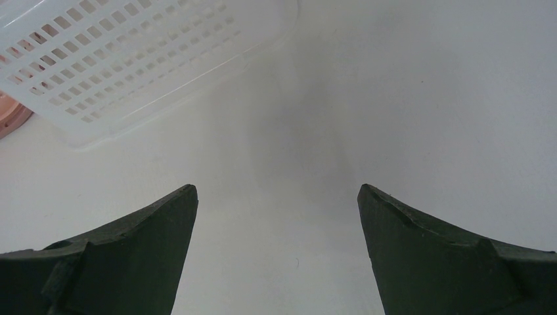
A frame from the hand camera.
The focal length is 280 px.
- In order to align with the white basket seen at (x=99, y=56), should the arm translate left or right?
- Left, I think.
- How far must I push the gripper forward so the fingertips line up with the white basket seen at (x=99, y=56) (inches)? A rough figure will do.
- Something like 4 in.
